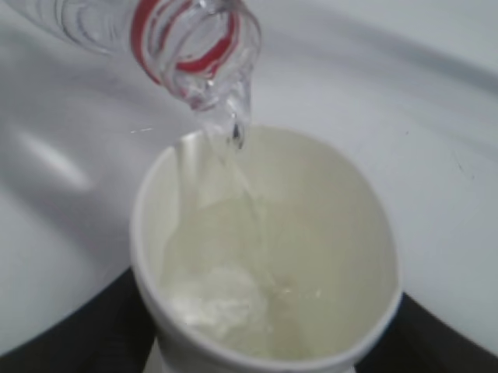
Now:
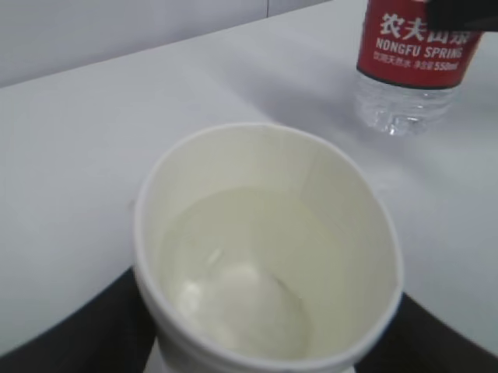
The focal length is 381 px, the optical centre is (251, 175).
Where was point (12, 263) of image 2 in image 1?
out of view
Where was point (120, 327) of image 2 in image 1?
on the gripper
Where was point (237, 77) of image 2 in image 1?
out of view
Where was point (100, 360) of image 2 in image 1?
on the gripper
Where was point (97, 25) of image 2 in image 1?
out of view
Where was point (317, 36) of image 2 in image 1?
out of view
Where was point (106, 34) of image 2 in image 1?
out of view
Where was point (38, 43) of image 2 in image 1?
out of view
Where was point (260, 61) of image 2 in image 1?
out of view
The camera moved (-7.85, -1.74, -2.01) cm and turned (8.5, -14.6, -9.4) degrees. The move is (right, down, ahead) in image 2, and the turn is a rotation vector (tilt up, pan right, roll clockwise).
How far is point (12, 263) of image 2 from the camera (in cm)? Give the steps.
Same point in image 1: out of view, so can't triangulate
Depth ≈ 19.4 cm
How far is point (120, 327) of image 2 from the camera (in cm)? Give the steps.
Same point in image 1: it moves with the camera, so can't triangulate
Depth ≈ 8.5 cm
